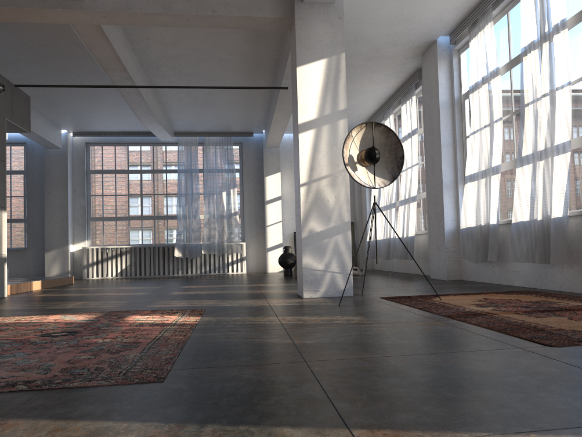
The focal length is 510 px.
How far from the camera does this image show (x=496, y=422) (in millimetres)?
1486

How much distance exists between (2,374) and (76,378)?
0.39m

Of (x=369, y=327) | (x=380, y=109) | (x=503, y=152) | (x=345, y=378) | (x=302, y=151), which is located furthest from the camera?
(x=380, y=109)

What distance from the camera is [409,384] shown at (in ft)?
6.37

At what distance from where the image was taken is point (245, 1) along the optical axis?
6224 millimetres

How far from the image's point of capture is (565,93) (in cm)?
545

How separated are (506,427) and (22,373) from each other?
6.83 ft

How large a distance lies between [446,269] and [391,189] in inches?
152

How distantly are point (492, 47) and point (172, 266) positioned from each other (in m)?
10.0

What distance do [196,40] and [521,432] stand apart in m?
8.09

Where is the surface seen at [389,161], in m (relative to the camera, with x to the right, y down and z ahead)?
(1.10, -0.64, 5.69)

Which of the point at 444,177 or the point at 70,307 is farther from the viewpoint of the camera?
the point at 444,177

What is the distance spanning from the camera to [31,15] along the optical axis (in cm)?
613

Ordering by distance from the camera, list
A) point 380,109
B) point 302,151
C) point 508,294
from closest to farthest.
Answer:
1. point 508,294
2. point 302,151
3. point 380,109

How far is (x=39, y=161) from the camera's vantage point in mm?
14317

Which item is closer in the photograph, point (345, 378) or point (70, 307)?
point (345, 378)

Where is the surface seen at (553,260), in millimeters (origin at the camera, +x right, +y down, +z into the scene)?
(2800, 441, 5355)

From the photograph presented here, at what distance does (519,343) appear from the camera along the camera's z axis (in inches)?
105

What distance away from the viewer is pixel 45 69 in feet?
31.3

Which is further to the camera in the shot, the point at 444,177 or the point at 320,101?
the point at 444,177

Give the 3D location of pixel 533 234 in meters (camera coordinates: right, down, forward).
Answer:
(2.82, 0.18, 5.86)

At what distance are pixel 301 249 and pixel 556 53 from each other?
141 inches

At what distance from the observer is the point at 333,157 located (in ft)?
19.8
